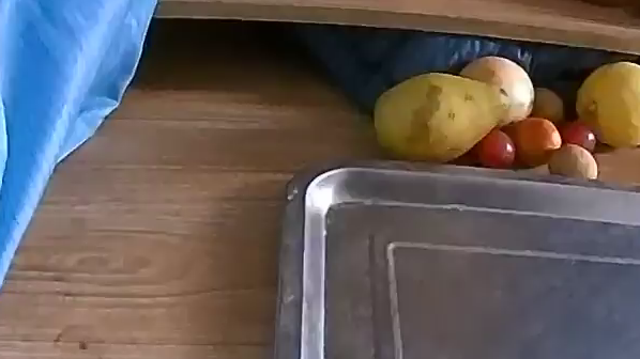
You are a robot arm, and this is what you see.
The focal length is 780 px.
### With respect to the empty metal tray located at (593, 328), does the lemon appear down or up in the frame?
up

### Quick one: in the image, is the empty metal tray located at (593, 328) down or up from the yellow-green pear?
down

### Is the yellow-green pear wider than a width of 10 centimetres? Write 1 for yes and 0 for no.
0

### left or right: which way does the lemon go to reach the yellow-green pear?
left

### Which way, left or right, should the empty metal tray located at (593, 328) be dragged across the image to reach the yellow-green pear?
left

